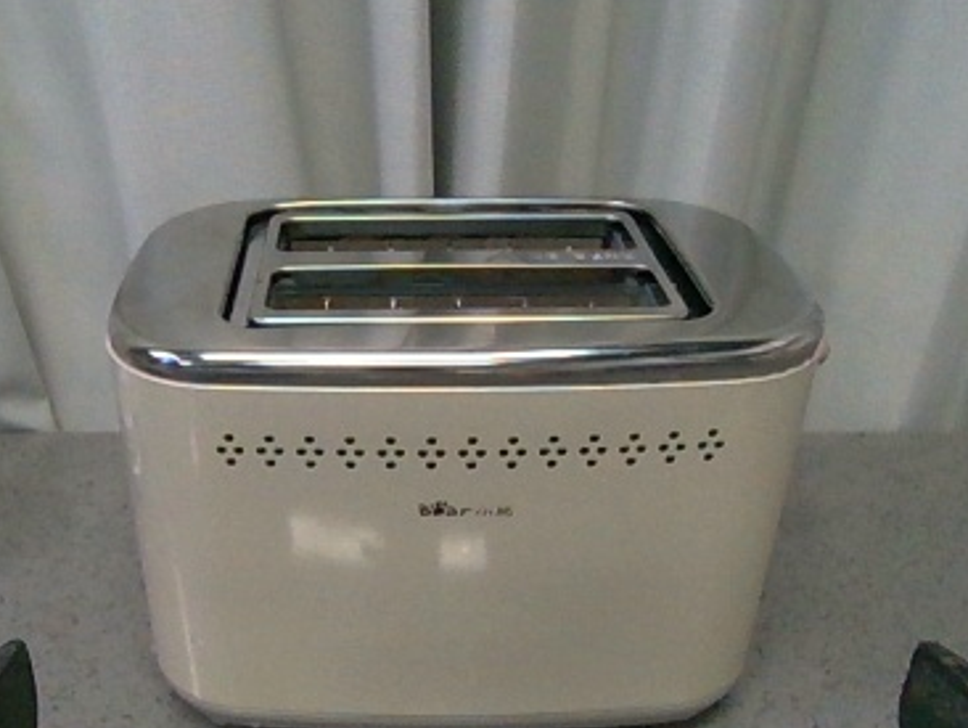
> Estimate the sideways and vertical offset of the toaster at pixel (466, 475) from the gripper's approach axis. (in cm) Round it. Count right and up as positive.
(3, -12)
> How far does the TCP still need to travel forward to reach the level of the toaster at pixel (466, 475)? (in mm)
223
